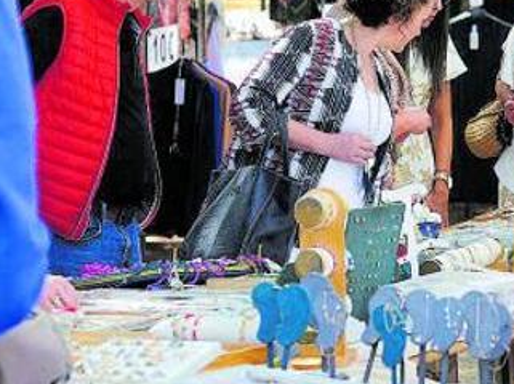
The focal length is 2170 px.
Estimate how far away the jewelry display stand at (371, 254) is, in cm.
422.3
